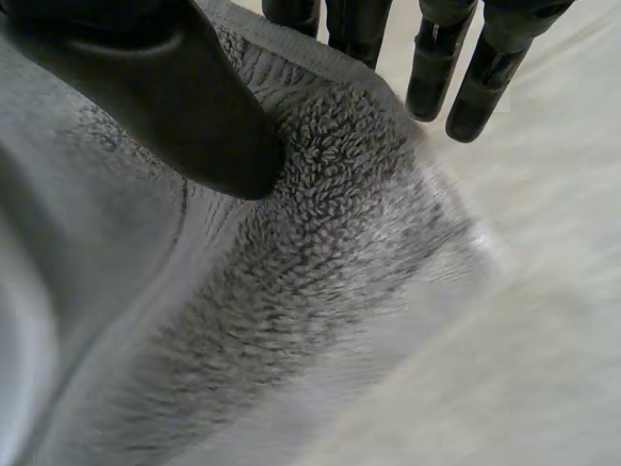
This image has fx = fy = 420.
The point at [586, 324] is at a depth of 50 cm.
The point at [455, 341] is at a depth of 53 cm.
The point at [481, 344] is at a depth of 53 cm.
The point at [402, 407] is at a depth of 52 cm.
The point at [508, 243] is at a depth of 55 cm.
